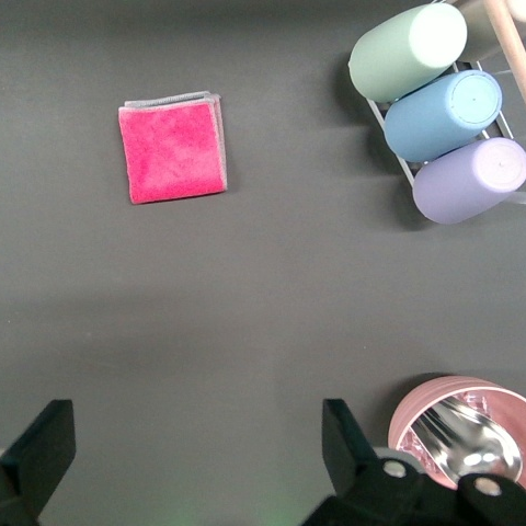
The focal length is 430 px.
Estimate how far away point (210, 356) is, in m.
0.591
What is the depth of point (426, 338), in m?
0.583
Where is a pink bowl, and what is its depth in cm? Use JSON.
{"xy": [515, 413], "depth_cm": 53.8}
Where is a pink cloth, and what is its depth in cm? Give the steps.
Position in the image: (172, 134)
Edges: (168, 98), (180, 198)
Apparent size = sqrt((180 - 168)^2 + (198 - 98)^2) = 101 px
True size ≈ 12.1 cm
Depth = focal length * true size / apparent size = 430 * 12.1 / 101 = 51.5 cm
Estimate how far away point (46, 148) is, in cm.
53.2
